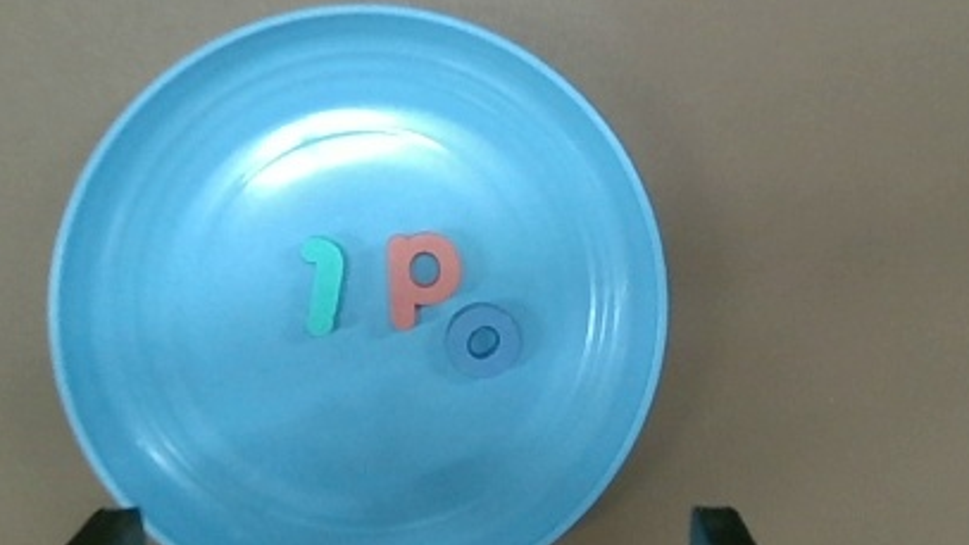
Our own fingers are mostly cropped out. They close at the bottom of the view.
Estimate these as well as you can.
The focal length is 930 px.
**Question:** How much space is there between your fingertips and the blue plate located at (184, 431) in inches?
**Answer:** 7 inches

